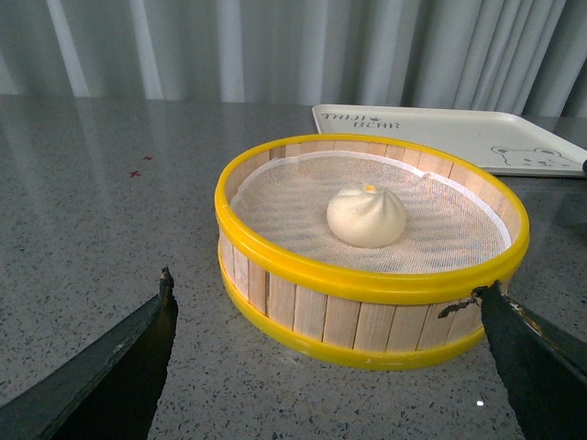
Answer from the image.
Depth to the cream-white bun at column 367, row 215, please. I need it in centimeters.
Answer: 25.3 centimeters.
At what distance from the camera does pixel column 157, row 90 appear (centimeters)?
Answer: 69.2 centimeters.
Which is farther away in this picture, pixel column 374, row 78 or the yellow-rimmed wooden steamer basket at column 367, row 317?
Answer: Pixel column 374, row 78.
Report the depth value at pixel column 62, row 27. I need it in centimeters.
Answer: 62.3 centimeters.
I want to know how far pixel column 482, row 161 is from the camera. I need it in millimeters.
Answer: 503 millimeters.
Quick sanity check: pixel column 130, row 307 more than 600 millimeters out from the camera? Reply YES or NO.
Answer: NO.
